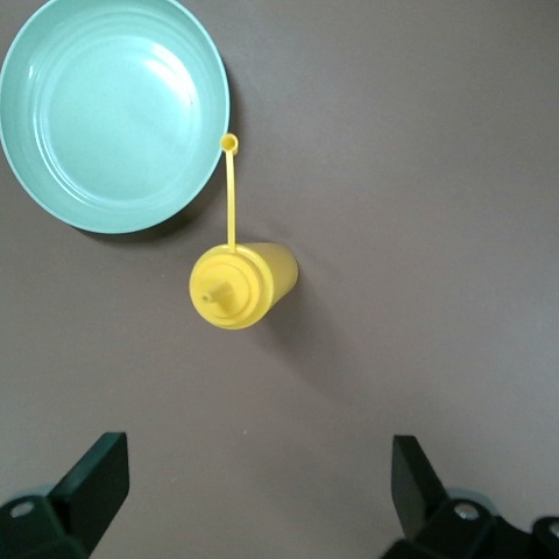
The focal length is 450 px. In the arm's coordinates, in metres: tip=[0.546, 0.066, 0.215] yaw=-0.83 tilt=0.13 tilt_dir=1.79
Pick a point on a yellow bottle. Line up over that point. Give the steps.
Yellow bottle: pixel (238, 280)
Where the gripper would land: (308, 337)
Error right in the picture ≈ -0.025 m
Error up in the picture ≈ 0.058 m
Picture right, in the arm's axes = (cos(yaw), sin(yaw)) = (cos(-0.83), sin(-0.83)) = (0.675, -0.738)
Picture up, in the arm's axes = (-sin(yaw), cos(yaw)) = (0.738, 0.675)
Move = error right × picture right + error up × picture up = -0.025 × (0.675, -0.738) + 0.058 × (0.738, 0.675) = (0.026, 0.058) m
Goal = tip + move = (0.546, 0.066) + (0.026, 0.058) = (0.572, 0.124) m
Distance to move = √(0.026² + 0.058²) = 0.064 m
Lined up before moving (within 0.02 m)? 0.064 ≥ 0.02, so no
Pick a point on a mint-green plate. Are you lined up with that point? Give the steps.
Mint-green plate: pixel (113, 96)
Where the gripper would land: (308, 337)
Error right in the picture ≈ -0.162 m
Error up in the picture ≈ 0.209 m
Picture right, in the arm's axes = (cos(yaw), sin(yaw)) = (cos(-0.83), sin(-0.83)) = (0.675, -0.738)
Picture up, in the arm's axes = (-sin(yaw), cos(yaw)) = (0.738, 0.675)
Move = error right × picture right + error up × picture up = -0.162 × (0.675, -0.738) + 0.209 × (0.738, 0.675) = (0.045, 0.261) m
Goal = tip + move = (0.546, 0.066) + (0.045, 0.261) = (0.591, 0.327) m
Distance to move = √(0.045² + 0.261²) = 0.265 m
Lined up (within 0.02 m)? 0.265 ≥ 0.02, so no
